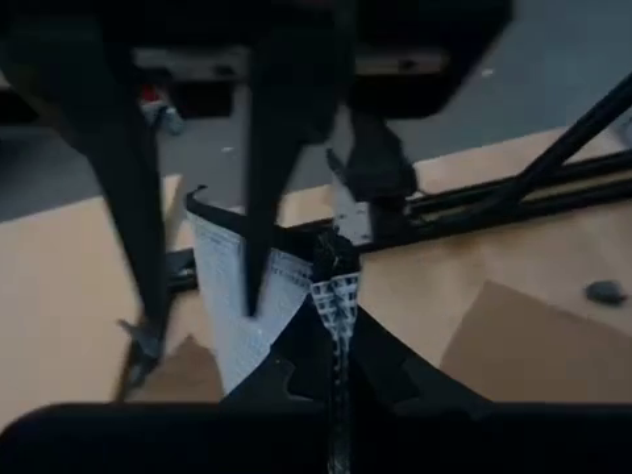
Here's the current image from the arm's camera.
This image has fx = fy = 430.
(1) How far is the spot at pixel (556,373) to the spot at pixel (383,163) (cm)?
Solution: roughly 36.2 cm
(2) So which is further, the spot at pixel (208,175) or the spot at pixel (383,163)?
Solution: the spot at pixel (208,175)
(3) From where the camera is, is the spot at pixel (616,181) the more distant one compared to the spot at pixel (77,345)?
Solution: nope
